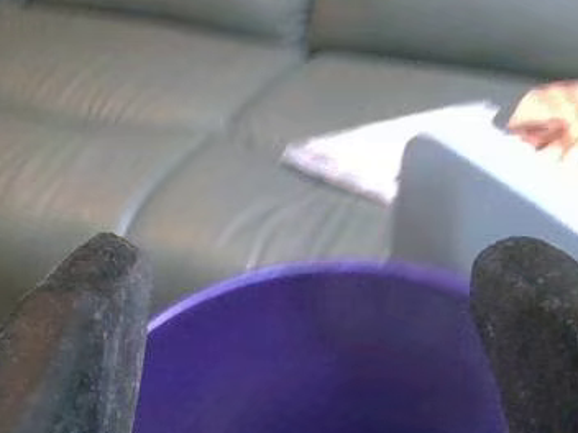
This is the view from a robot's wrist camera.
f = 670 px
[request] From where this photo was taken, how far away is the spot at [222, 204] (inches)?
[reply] 26.7 in
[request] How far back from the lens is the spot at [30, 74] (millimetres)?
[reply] 906 mm
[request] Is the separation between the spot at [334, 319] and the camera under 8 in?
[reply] no
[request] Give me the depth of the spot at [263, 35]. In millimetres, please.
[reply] 981 mm
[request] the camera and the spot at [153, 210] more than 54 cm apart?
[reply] yes
